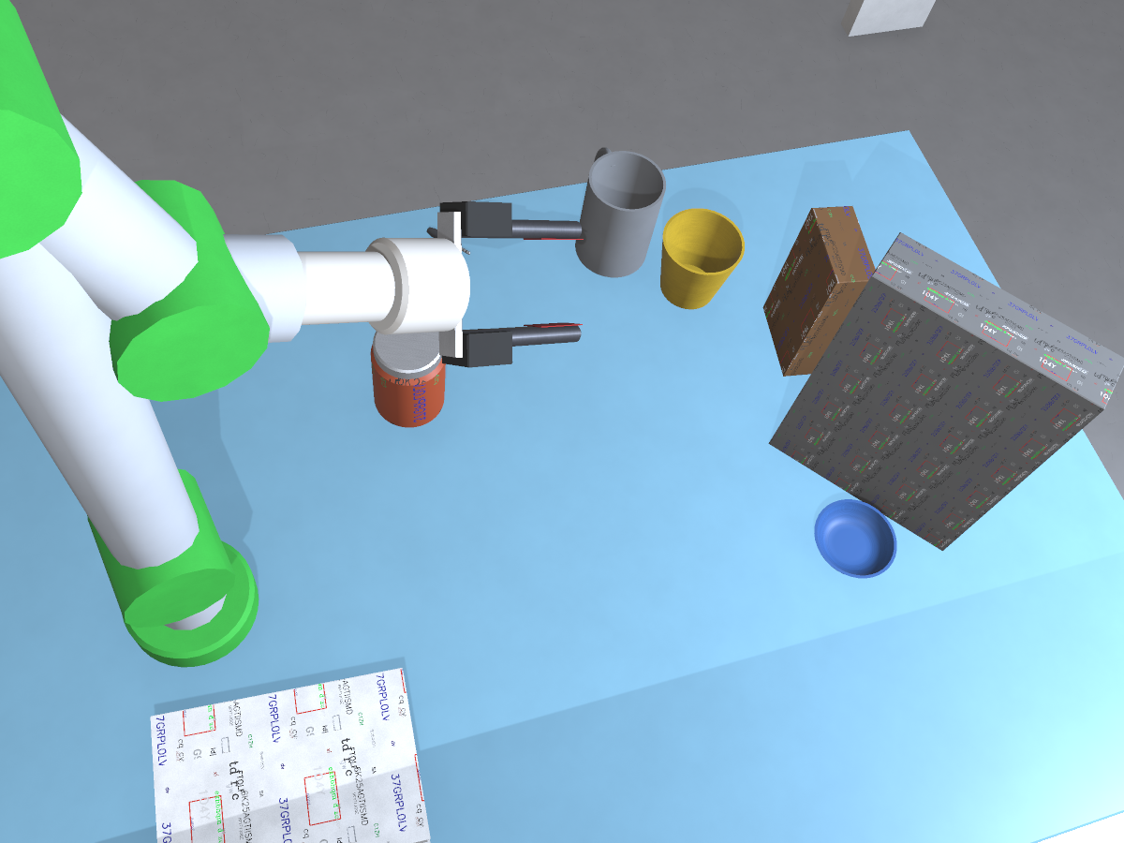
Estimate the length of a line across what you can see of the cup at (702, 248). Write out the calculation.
True size ≈ 10.6 cm
Endpoints: (699, 307), (705, 209)
Apparent size = √((705 - 699)² + (307 - 209)²) = 98 px
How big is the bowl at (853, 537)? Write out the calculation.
True size ≈ 8.4 cm
Endpoints: (824, 508), (886, 570)
Apparent size = √((886 - 824)² + (570 - 508)²) = 88 px
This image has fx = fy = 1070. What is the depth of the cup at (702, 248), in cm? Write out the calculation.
Depth = focal length · true size / apparent size = 1070 · 10.6 / 98 = 115.7 cm
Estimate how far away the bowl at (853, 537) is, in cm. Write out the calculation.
Depth = focal length · true size / apparent size = 1070 · 8.4 / 88 = 102.1 cm
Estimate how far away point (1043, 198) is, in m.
2.188
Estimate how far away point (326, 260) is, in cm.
66.5
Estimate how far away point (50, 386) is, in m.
0.569
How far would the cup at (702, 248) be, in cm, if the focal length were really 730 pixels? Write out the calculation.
Depth = focal length · true size / apparent size = 730 · 10.6 / 98 = 79.0 cm
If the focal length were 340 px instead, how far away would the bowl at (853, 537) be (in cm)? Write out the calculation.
Depth = focal length · true size / apparent size = 340 · 8.4 / 88 = 32.5 cm
